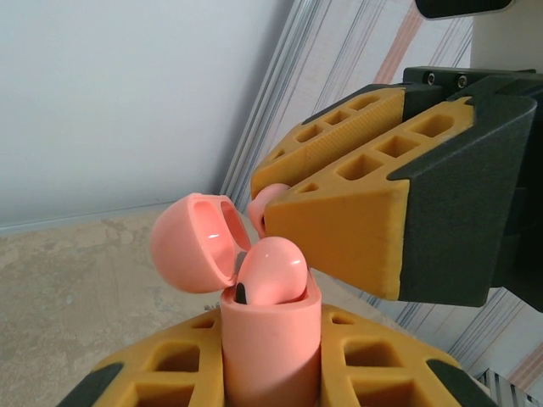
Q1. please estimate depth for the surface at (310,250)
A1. 9.3cm

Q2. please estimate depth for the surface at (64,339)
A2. 37.5cm

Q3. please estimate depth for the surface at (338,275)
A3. 9.2cm

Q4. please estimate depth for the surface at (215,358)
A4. 6.2cm

